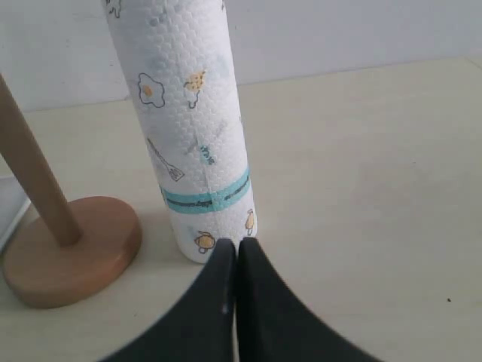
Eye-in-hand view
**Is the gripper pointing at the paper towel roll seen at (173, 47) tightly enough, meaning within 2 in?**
No.

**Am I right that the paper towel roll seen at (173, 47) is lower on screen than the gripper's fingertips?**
No.

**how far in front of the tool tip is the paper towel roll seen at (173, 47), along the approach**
Estimated 5.8 in.

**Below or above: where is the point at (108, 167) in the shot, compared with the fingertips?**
In the shot, the point at (108, 167) is above the fingertips.

